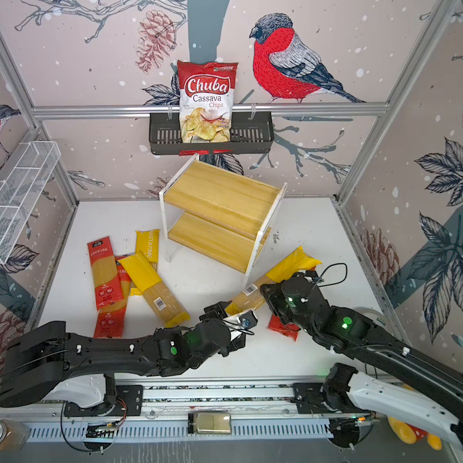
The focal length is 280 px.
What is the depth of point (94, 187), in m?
1.225
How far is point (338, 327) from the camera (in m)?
0.536
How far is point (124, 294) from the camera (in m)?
0.923
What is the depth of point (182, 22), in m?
0.796
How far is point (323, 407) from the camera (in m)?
0.728
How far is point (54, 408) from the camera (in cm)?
74.2
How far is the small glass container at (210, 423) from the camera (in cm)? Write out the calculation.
Opposite edges: (188, 423), (232, 423)
Physical span ≈ 10.9 cm
Span in the image = 232 − 188 = 44 px
Depth = focal length × physical span / span in the image = 280 × 10.9 / 44 = 69.4 cm
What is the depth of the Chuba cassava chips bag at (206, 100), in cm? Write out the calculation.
Opposite edges: (179, 100), (234, 100)
Physical span ≈ 17.1 cm
Span in the image = 234 − 179 = 55 px
Depth = focal length × physical span / span in the image = 280 × 17.1 / 55 = 87.1 cm
